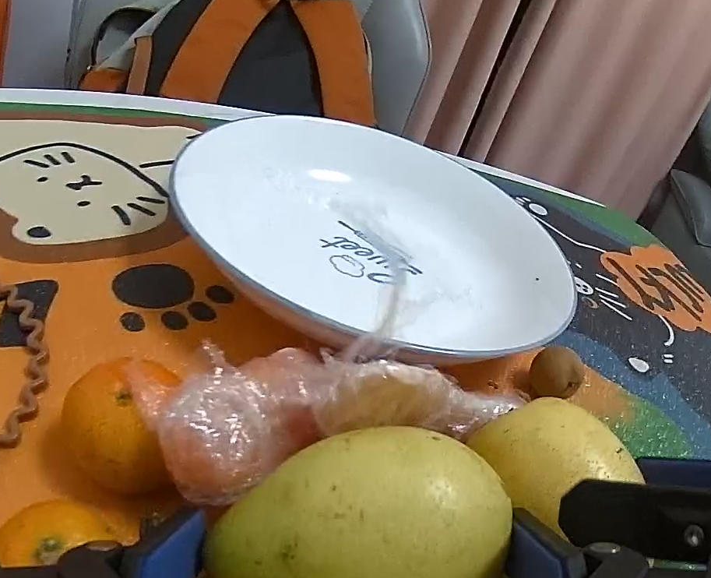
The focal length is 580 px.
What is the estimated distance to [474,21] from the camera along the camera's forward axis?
1.43 m

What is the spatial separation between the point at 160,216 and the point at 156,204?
13 mm

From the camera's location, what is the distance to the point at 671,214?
1874mm

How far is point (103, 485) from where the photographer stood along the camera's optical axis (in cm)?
15.2

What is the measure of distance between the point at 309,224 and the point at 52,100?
0.24 meters

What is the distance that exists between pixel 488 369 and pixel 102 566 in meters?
0.22

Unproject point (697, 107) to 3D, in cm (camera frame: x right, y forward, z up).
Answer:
(120.2, 174.0, 69.2)

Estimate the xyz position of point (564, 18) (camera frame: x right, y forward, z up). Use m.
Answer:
(0.575, 1.427, 0.779)

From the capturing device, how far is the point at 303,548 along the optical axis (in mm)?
111

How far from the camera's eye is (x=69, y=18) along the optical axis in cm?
83.3

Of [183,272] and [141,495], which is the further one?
[183,272]

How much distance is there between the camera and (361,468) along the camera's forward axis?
12.1 cm

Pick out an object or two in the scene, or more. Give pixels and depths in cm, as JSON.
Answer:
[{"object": "white plate", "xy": [440, 322], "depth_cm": 27.8}, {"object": "greener mango", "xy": [362, 548], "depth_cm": 11.1}, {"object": "backpack", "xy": [245, 41], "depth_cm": 64.0}]

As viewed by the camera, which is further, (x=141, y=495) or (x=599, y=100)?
(x=599, y=100)

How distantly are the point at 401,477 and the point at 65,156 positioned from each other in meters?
0.30

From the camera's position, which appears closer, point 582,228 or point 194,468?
point 194,468

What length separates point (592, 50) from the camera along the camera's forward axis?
59.36 inches

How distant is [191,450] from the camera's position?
141 millimetres
